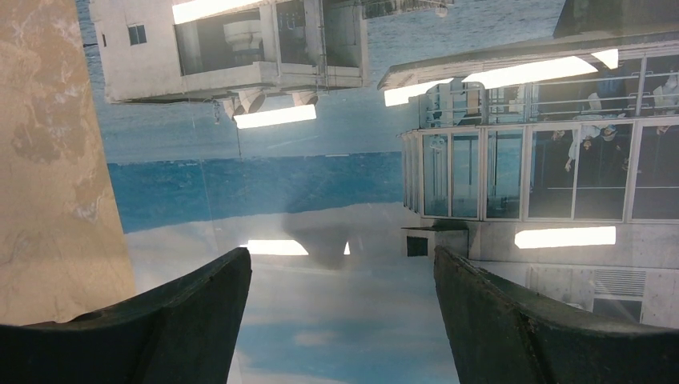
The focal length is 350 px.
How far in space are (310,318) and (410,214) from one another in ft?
0.250

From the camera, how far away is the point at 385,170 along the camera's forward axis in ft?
0.497

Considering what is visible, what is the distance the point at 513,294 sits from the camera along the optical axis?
0.298 feet

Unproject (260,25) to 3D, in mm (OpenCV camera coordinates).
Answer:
(-38, -77, 154)

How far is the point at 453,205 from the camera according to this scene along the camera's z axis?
0.481ft

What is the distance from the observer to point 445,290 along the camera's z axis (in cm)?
13.0

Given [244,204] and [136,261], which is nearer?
[244,204]

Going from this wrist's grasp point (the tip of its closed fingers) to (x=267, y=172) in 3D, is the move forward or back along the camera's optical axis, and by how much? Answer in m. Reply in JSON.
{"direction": "forward", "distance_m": 0.020}

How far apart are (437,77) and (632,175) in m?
0.080

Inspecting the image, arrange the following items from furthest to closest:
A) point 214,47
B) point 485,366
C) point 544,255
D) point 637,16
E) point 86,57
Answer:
1. point 86,57
2. point 214,47
3. point 544,255
4. point 637,16
5. point 485,366

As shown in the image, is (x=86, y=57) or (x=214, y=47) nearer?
(x=214, y=47)

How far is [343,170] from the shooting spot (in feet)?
0.514

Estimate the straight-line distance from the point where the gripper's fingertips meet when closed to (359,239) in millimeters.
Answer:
17

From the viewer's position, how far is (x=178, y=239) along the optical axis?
0.193 meters

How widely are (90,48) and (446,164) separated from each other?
0.194 metres

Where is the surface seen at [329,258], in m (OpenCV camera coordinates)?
(-0.008, 0.029, 0.168)

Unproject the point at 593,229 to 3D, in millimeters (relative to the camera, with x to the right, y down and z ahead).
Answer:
(96, 12, 133)

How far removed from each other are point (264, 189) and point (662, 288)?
0.558 ft

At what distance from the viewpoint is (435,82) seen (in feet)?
0.454

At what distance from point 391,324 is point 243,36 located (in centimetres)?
15.1

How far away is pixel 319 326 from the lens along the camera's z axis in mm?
178

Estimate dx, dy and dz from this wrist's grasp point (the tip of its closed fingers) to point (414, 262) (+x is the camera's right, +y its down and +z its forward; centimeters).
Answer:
(3.3, 0.4, 0.8)

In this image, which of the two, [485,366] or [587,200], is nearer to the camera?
[485,366]

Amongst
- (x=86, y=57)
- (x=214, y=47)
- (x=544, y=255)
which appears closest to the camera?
(x=544, y=255)

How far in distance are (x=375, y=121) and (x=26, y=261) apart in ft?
0.843

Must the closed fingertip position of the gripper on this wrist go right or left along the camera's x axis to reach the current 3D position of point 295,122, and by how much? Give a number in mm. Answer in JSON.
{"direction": "left", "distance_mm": 21}

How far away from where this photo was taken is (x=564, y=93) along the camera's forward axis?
0.126 metres
